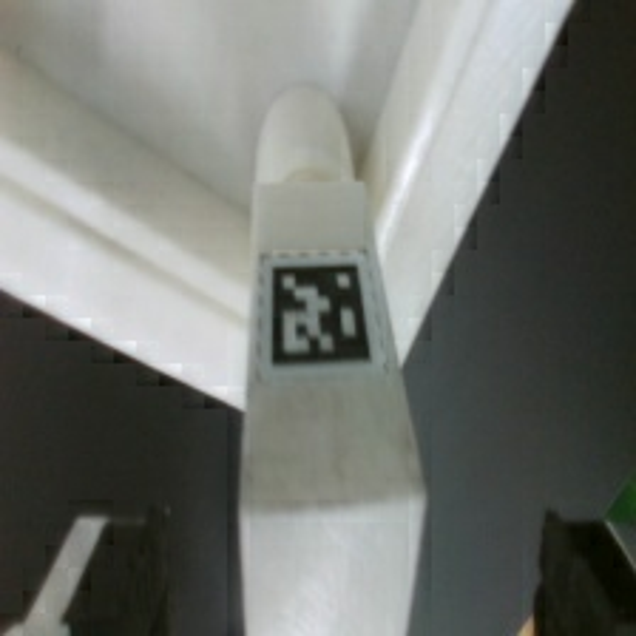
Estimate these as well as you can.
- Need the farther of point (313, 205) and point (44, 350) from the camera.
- point (44, 350)
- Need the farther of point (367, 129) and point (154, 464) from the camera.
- point (154, 464)
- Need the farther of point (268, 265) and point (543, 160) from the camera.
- point (543, 160)
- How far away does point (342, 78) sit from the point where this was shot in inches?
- approx. 6.0 inches
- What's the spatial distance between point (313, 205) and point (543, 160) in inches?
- approx. 4.0 inches
